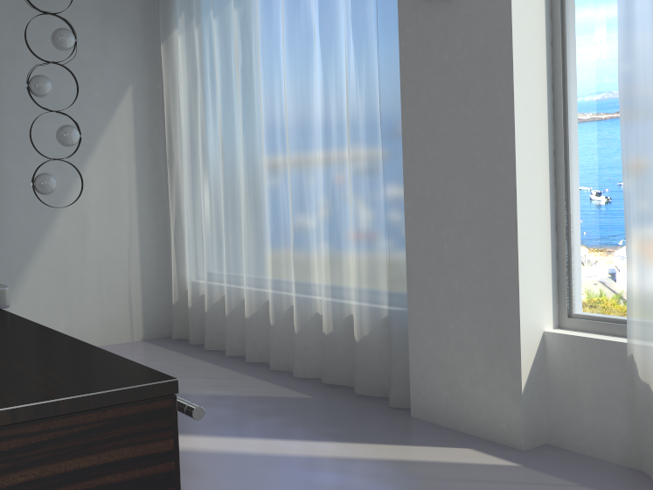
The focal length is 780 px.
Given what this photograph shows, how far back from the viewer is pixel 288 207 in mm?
5019

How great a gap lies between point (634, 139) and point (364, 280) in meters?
1.80

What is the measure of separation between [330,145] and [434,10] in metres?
1.15

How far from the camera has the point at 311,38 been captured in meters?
4.69

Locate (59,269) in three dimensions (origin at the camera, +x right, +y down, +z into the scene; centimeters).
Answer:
(-210, 20, 625)

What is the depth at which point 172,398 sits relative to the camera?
3.53 feet

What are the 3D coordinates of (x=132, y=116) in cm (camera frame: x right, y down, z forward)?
(-161, -107, 654)

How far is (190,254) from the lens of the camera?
616 centimetres

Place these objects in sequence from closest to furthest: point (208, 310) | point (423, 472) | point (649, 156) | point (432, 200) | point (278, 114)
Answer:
point (649, 156)
point (423, 472)
point (432, 200)
point (278, 114)
point (208, 310)

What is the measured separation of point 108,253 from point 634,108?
4.68 meters

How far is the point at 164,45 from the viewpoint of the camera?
20.9ft

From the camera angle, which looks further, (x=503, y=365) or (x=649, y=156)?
(x=503, y=365)

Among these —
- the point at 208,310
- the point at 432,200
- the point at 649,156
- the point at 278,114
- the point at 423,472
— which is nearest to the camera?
the point at 649,156

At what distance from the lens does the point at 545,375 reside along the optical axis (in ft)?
11.1

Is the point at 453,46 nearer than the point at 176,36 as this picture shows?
Yes

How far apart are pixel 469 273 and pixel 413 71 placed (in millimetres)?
1030

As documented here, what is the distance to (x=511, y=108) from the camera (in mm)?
3242

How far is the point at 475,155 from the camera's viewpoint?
3438 millimetres

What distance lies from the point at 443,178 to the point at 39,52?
12.8 ft

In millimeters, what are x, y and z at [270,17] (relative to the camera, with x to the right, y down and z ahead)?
(-360, -1464, 5008)

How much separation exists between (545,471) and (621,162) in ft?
4.10

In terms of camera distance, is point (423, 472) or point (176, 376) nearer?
point (423, 472)

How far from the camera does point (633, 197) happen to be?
2891 mm
